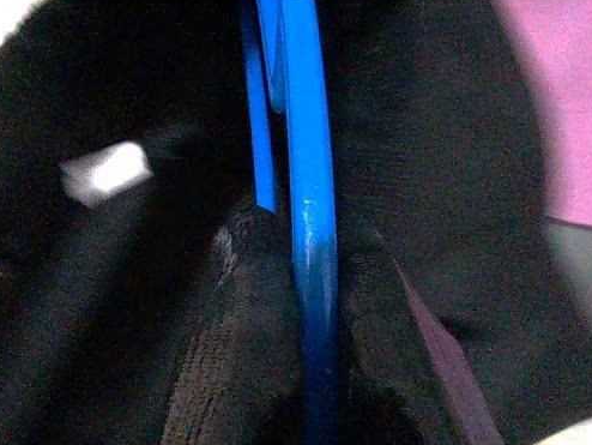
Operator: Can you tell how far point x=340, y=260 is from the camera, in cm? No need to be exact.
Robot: about 7 cm
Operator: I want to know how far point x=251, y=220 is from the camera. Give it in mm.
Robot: about 81 mm
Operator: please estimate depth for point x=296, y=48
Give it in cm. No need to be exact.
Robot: about 8 cm
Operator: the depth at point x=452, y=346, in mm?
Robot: about 66 mm
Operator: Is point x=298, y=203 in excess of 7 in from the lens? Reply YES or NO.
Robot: NO
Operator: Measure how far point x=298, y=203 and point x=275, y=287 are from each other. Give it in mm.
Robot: about 13 mm
